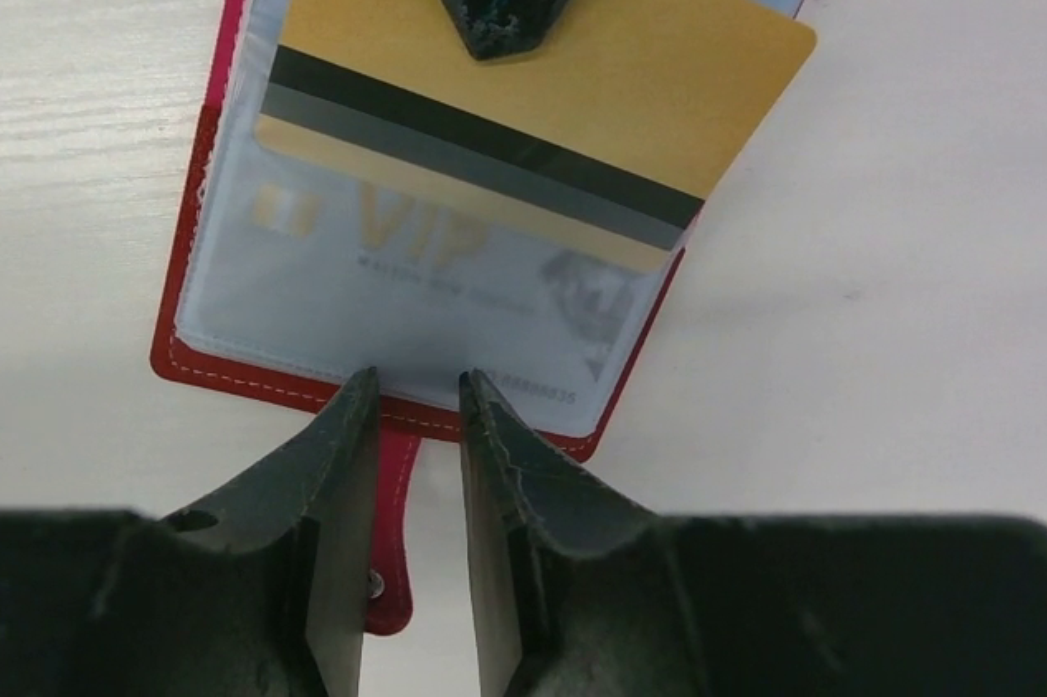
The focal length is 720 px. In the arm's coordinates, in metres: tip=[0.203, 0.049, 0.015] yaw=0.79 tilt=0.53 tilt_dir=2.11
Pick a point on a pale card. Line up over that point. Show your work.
Pale card: at (653, 61)
Going straight down, the gripper lands at: (415, 380)
Gap right in the image ≈ 0.040 m
Gap up in the image ≈ 0.063 m
Image right, in the arm's axes = (cos(yaw), sin(yaw)) = (cos(0.79), sin(0.79)) = (0.704, 0.710)
Image up, in the arm's axes = (-sin(yaw), cos(yaw)) = (-0.710, 0.704)
Move = gap right · image right + gap up · image up = 0.040 · (0.704, 0.710) + 0.063 · (-0.710, 0.704) = (-0.017, 0.073) m
Goal = tip + move = (0.203, 0.049) + (-0.017, 0.073) = (0.186, 0.122) m
Length of the move = √((-0.017)² + 0.073²) = 0.075 m
Lined up already (within 0.02 m)? 0.075 ≥ 0.02, so no
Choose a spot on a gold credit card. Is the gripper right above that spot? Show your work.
Gold credit card: at (554, 68)
Going straight down, the gripper lands at: (415, 380)
Gap right in the image ≈ 0.024 m
Gap up in the image ≈ 0.063 m
Image right, in the arm's axes = (cos(yaw), sin(yaw)) = (cos(0.79), sin(0.79)) = (0.704, 0.710)
Image up, in the arm's axes = (-sin(yaw), cos(yaw)) = (-0.710, 0.704)
Move = gap right · image right + gap up · image up = 0.024 · (0.704, 0.710) + 0.063 · (-0.710, 0.704) = (-0.028, 0.061) m
Goal = tip + move = (0.203, 0.049) + (-0.028, 0.061) = (0.175, 0.110) m
Length of the move = √((-0.028)² + 0.061²) = 0.067 m
Lined up (within 0.02 m)? 0.067 ≥ 0.02, so no
